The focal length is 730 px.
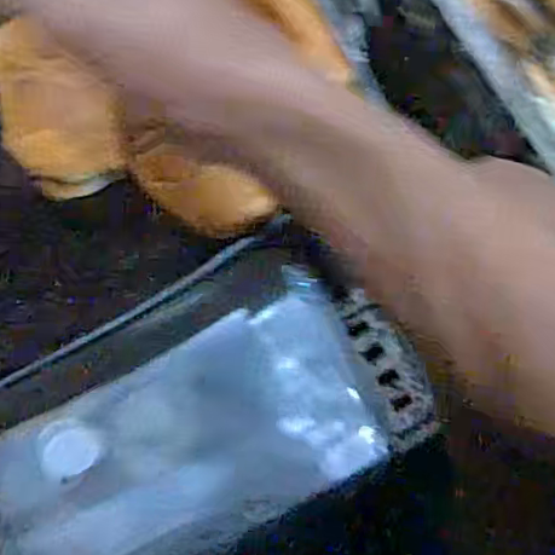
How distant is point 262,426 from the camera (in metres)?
0.52

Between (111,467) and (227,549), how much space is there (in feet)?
0.34

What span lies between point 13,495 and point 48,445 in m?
0.04

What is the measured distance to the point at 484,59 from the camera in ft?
1.70

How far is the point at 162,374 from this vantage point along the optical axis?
0.53 metres

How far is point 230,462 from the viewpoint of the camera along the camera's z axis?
20.47 inches

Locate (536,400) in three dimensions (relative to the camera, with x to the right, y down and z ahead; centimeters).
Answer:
(18.4, 8.9, 52.6)

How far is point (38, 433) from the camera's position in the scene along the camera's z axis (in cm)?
51.5

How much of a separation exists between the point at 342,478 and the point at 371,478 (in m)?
0.02

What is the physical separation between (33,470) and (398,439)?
0.26m

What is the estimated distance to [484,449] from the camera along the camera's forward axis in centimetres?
47.7

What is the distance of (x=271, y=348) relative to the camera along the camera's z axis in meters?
0.53

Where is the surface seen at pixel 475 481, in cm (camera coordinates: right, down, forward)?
(12.8, 13.3, 47.3)

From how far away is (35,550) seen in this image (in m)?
0.49

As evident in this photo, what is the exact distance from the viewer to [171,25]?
0.932 ft

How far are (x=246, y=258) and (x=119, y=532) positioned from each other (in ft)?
0.71

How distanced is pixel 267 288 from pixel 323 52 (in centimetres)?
16.4

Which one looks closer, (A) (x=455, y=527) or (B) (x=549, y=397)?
(A) (x=455, y=527)

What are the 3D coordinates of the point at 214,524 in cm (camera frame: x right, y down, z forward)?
(-4.5, 17.6, 50.9)
